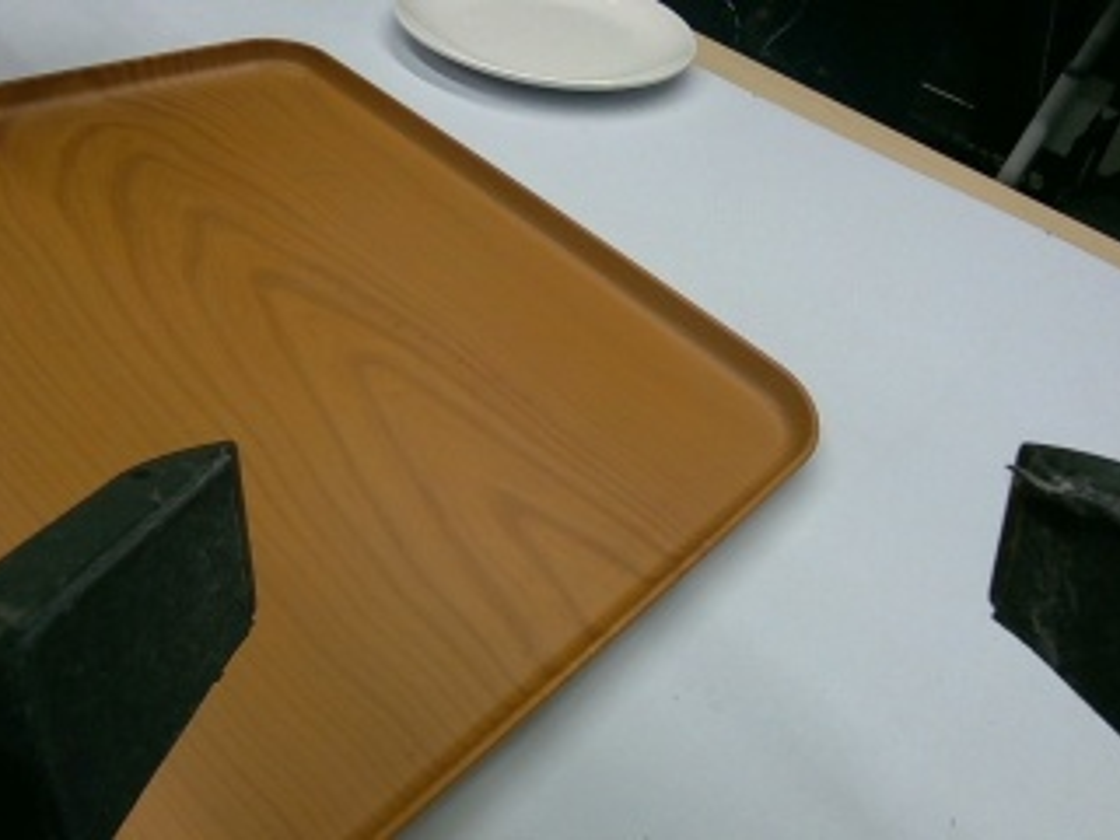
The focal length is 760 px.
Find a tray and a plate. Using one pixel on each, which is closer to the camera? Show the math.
Tray: at (169, 253), depth ~ 30.4 cm
Plate: at (572, 43), depth ~ 50.4 cm
Compare the depths: 30.4 < 50.4
Closer: tray
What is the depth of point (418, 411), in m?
0.266
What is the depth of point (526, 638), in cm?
21.5
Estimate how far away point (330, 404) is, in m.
0.263
